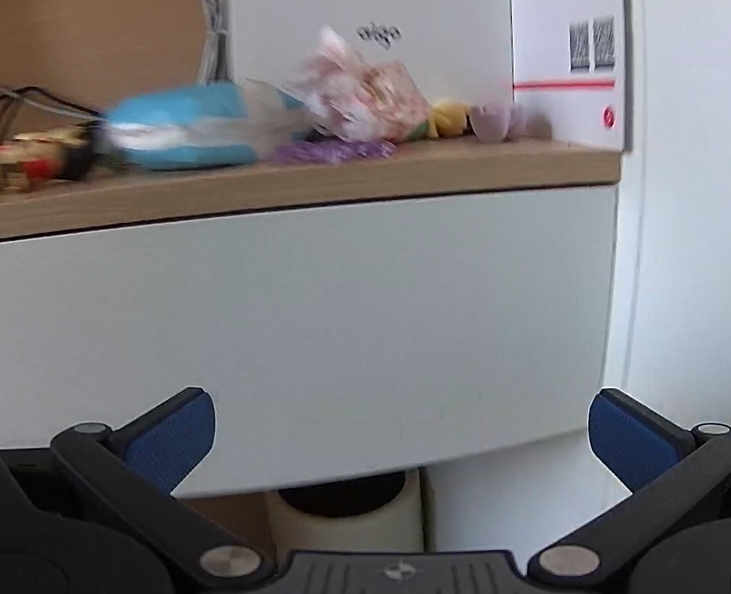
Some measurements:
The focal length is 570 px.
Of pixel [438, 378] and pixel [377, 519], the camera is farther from pixel [377, 519].
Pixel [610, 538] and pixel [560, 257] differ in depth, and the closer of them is pixel [610, 538].
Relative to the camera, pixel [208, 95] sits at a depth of 28 cm.
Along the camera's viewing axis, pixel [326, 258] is 29 cm out.
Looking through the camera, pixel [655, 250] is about 28 cm away.
